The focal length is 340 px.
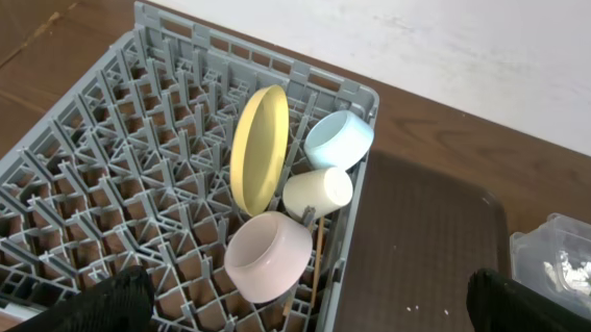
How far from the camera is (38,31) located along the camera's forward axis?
2.178ft

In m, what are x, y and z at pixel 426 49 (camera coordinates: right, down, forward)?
(0.266, -0.236, 0.674)

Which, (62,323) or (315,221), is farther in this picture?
(315,221)

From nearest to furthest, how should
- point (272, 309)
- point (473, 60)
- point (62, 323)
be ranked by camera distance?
point (62, 323), point (272, 309), point (473, 60)

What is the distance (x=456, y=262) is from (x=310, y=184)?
29.9cm

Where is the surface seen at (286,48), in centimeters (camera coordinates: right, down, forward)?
(-2.1, -26.5, 76.4)

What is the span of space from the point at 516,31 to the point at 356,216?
445 millimetres

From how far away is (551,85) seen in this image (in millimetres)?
659

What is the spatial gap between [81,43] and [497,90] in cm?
85.2

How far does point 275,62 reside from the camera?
66.2cm

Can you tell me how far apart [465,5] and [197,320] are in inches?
26.31

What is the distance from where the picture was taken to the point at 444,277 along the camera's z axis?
1.794ft

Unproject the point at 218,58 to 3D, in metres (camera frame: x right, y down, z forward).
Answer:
(-0.144, -0.201, 0.638)

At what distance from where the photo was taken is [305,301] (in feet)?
1.584

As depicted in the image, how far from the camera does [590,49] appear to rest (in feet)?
1.920

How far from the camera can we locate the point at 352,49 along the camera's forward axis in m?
0.721

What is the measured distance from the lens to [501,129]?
0.759m

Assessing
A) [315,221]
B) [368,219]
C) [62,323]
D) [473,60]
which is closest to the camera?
[62,323]

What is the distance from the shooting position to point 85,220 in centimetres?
47.4

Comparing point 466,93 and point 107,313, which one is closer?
point 107,313

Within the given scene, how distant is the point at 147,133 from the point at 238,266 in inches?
10.99

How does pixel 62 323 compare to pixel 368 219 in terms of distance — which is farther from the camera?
pixel 368 219

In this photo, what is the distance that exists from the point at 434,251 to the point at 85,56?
2.421 feet
